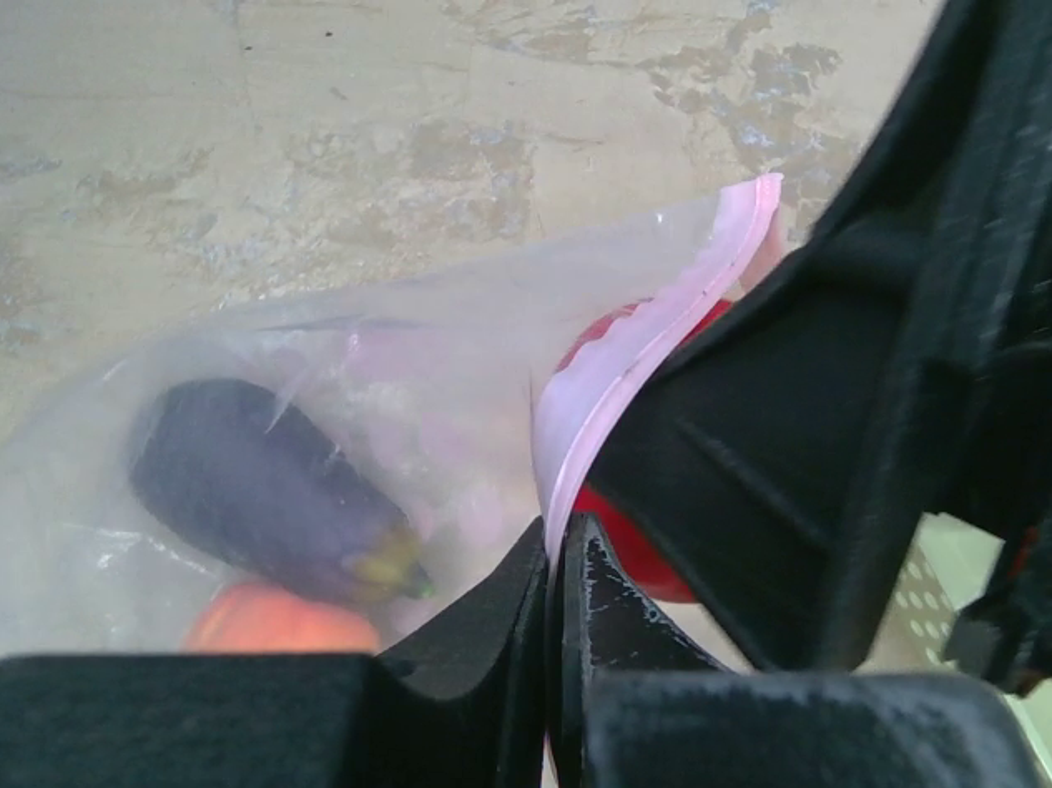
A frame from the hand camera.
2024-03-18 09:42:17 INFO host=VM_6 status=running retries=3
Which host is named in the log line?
The host named in the log line is VM_6.

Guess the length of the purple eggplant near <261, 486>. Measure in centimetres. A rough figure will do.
13 cm

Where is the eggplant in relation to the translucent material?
The eggplant is in or under the translucent plastic.

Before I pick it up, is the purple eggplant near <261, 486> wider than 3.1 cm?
Yep

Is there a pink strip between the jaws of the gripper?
Yes, there is.

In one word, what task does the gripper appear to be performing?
Bagging

